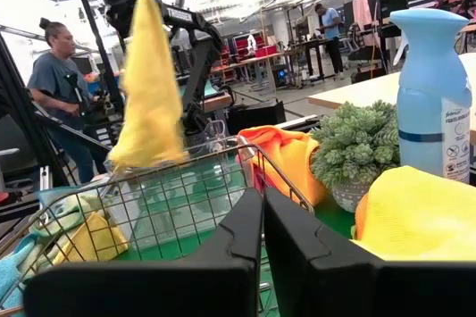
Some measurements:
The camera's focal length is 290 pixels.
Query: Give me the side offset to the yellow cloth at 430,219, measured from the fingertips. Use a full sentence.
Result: The horizontal offset in the image from the tool tip to the yellow cloth at 430,219 is 14.8 cm right.
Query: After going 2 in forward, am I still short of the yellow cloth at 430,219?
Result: yes
